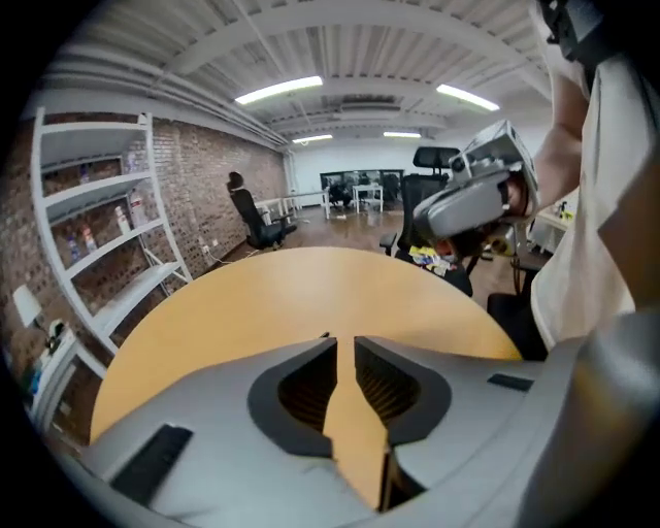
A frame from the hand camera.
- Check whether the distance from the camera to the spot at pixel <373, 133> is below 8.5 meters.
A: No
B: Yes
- B
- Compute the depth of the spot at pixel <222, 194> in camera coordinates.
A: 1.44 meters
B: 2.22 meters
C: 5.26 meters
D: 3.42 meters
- B
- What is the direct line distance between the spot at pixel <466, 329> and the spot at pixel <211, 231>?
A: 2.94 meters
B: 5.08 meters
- A
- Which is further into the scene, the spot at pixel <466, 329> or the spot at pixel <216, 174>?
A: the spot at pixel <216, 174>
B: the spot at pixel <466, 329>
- A
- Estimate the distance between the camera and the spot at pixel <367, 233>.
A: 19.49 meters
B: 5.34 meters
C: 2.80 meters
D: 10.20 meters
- C
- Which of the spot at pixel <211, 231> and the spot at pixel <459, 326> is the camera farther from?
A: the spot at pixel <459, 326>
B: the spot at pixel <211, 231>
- B
